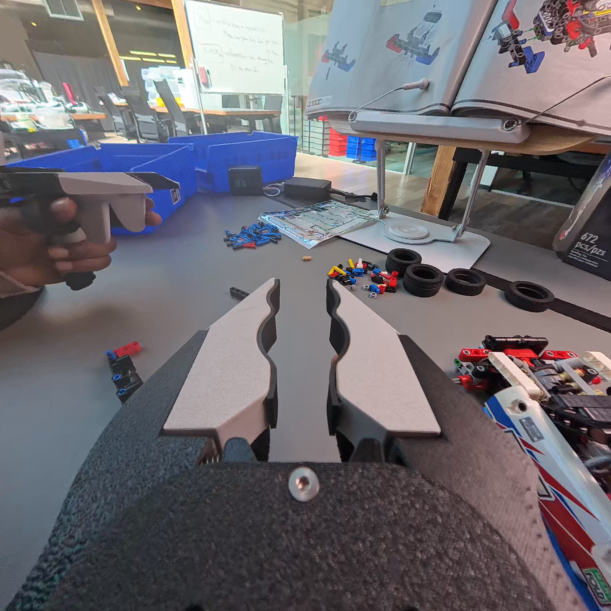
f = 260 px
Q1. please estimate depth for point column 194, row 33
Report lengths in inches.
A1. I'd say 86.5 inches.

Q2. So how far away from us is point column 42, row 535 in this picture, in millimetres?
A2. Point column 42, row 535 sits about 138 millimetres away.

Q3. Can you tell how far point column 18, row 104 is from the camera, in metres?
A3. That's 2.185 metres.

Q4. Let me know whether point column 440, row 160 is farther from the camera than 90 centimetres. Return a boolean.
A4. True

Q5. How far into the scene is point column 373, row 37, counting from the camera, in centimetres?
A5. Around 33.4 centimetres.

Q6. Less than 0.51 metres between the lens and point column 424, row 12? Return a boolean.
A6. True

